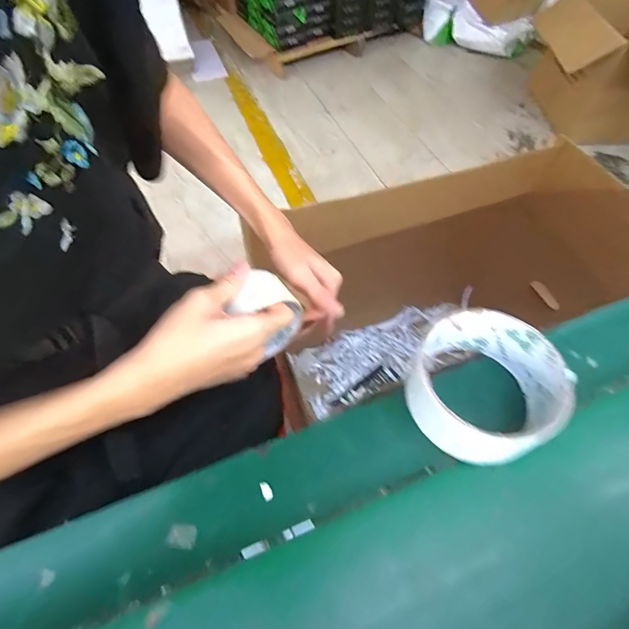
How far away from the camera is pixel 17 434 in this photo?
0.781ft

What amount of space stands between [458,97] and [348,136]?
656mm

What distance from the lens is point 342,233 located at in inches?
30.13

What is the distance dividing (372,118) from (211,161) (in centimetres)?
154.6

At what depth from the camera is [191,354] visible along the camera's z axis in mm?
269

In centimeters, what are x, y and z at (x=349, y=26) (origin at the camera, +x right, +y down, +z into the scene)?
(17.5, -145.1, 182.8)

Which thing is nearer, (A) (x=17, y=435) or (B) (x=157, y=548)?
(B) (x=157, y=548)

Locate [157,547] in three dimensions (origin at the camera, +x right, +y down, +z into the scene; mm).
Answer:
(-85, 126, 196)

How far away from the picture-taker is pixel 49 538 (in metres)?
0.197

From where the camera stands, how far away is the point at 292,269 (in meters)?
0.381

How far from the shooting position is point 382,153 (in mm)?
1542

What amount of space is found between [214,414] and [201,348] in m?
0.155

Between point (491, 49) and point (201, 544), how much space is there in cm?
244.6

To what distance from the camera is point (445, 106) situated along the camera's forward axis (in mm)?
1751

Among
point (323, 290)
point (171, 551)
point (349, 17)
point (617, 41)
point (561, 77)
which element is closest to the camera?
point (171, 551)

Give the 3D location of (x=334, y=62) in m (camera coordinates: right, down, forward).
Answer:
(0.112, -1.416, 2.039)

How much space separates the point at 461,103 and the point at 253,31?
1.122 metres

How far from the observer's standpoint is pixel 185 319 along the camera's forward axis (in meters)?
0.277

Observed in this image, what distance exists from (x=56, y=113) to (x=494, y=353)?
0.308 metres

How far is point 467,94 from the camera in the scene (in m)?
1.802

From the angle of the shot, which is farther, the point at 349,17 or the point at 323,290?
the point at 349,17

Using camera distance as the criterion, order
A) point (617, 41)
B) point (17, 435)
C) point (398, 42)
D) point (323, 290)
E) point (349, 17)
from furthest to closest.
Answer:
point (398, 42), point (349, 17), point (617, 41), point (323, 290), point (17, 435)

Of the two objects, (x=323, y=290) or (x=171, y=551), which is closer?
(x=171, y=551)
